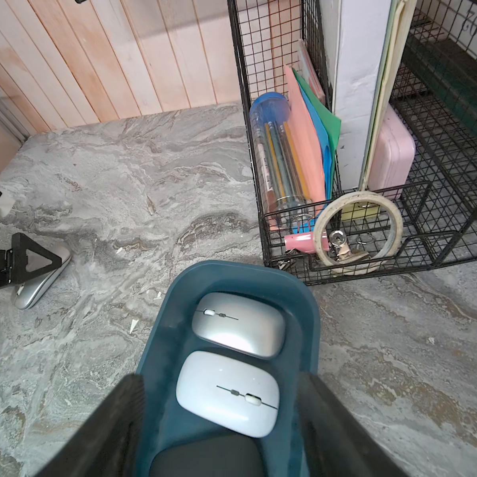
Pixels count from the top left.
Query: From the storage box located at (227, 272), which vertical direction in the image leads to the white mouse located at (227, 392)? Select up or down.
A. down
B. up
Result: A
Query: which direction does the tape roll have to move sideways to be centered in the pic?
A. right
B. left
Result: B
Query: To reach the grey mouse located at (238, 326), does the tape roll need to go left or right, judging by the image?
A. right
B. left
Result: B
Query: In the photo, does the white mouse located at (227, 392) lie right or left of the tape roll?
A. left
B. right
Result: A
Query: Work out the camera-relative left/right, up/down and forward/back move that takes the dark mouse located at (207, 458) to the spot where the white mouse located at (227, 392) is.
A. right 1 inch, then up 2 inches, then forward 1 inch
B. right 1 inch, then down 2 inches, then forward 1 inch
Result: A
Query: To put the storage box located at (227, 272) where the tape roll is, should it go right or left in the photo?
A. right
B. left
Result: A
